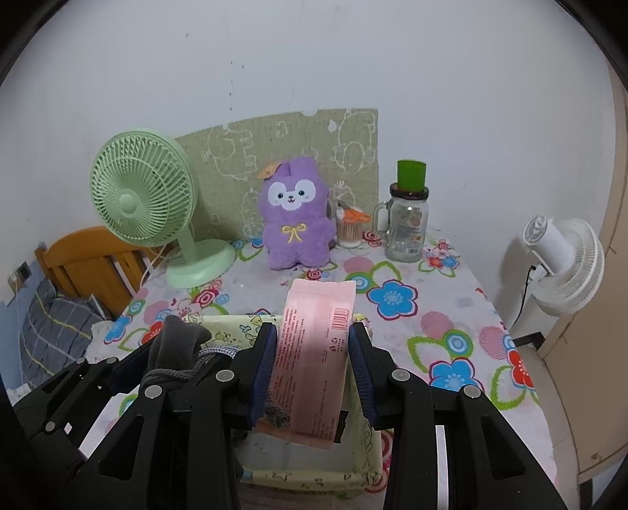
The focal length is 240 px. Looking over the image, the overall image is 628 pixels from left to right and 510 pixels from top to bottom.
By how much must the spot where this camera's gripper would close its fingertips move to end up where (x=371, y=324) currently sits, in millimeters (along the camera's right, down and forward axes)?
(84, 43, 201)

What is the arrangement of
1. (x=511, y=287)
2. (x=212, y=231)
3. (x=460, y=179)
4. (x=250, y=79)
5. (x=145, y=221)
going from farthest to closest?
(x=511, y=287) > (x=212, y=231) > (x=460, y=179) > (x=250, y=79) > (x=145, y=221)

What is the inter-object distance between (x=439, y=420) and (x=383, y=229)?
0.412 meters

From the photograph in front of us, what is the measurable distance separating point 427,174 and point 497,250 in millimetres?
355

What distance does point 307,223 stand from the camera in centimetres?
42.8

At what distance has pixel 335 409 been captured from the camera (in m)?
0.099

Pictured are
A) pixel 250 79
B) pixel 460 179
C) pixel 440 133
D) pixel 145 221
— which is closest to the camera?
pixel 145 221

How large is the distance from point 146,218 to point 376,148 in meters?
0.457

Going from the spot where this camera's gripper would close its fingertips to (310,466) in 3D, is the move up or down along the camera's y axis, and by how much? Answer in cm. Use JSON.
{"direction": "down", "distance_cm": 15.7}

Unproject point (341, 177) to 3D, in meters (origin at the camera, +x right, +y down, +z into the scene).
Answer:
(0.064, -0.197, 0.496)

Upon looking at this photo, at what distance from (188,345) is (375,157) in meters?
0.492

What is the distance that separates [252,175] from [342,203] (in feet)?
0.686

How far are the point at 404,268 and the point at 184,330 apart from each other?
0.397 m

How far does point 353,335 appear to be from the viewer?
0.355 feet

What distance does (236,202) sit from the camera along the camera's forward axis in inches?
21.04

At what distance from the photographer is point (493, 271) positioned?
61.8cm

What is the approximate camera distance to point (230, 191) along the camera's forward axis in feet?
1.699

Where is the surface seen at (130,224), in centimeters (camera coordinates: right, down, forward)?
(-29.9, -7.4, 31.1)

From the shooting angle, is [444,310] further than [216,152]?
No

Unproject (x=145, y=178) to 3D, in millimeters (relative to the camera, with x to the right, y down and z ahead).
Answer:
(-244, -132, 274)

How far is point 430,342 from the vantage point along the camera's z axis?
29.0cm

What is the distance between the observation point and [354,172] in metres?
0.487

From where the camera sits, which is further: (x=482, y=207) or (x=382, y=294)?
(x=482, y=207)

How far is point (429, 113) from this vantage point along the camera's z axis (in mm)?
394

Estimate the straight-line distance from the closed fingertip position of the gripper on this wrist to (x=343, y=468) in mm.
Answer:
166

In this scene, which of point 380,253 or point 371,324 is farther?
point 380,253

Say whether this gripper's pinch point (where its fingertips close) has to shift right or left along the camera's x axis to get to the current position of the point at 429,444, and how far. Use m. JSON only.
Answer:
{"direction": "right", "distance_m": 0.030}
